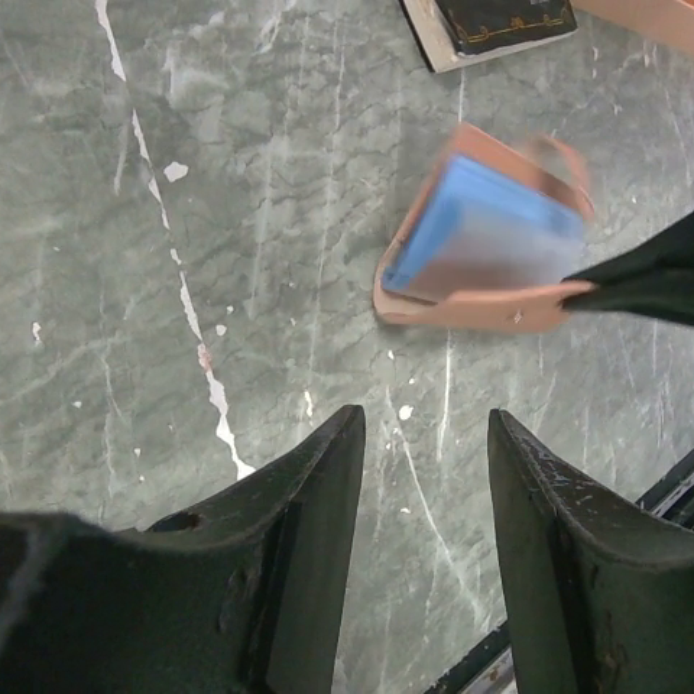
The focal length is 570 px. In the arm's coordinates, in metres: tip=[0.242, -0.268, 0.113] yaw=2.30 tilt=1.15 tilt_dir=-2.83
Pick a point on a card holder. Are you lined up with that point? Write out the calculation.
Card holder: pixel (527, 310)
Where the gripper would land if it went straight down: (264, 419)
Error right in the picture ~ 0.101 m
Error up in the picture ~ 0.050 m
Picture right, in the arm's axes = (cos(yaw), sin(yaw)) = (cos(2.30), sin(2.30)) = (-0.666, 0.746)
Picture up, in the arm's axes = (-sin(yaw), cos(yaw)) = (-0.746, -0.666)
Move = error right * picture right + error up * picture up = 0.101 * (-0.666, 0.746) + 0.050 * (-0.746, -0.666) = (-0.105, 0.042) m
Goal = tip + move = (0.242, -0.268) + (-0.105, 0.042) = (0.137, -0.226) m
Distance to move = sqrt((-0.105)**2 + 0.042**2) = 0.113 m
Lined up (within 0.02 m)? 0.113 >= 0.02, so no
